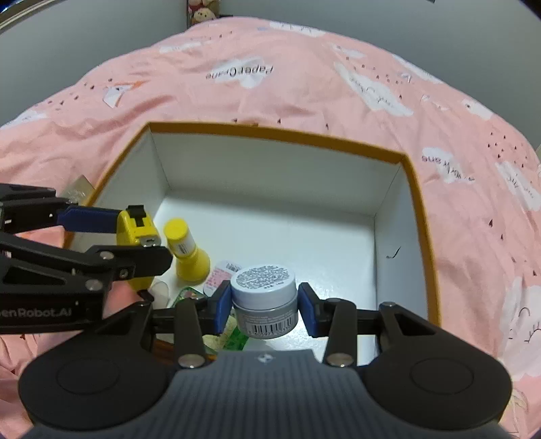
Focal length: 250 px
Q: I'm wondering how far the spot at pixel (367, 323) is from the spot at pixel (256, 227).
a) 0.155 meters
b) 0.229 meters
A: b) 0.229 meters
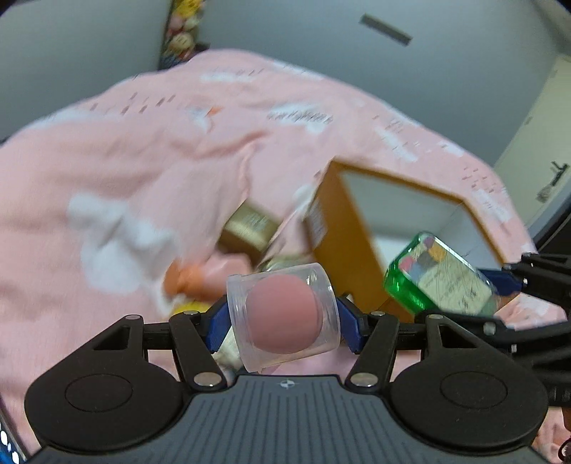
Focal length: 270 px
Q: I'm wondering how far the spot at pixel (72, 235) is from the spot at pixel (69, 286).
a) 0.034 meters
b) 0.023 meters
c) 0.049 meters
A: c) 0.049 meters
